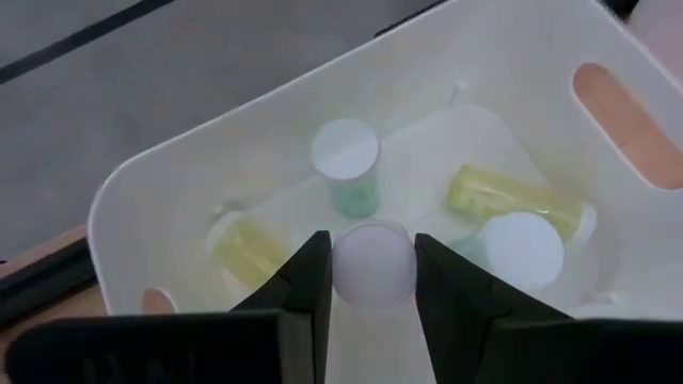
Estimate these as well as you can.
**How much jaw opening does the round white cap at [345, 147] require (m)? Round it. Just the number.**
0.03

**What depth does the camera see the round white cap at [345, 147] at (m)? Round it. Just the number.**
0.13

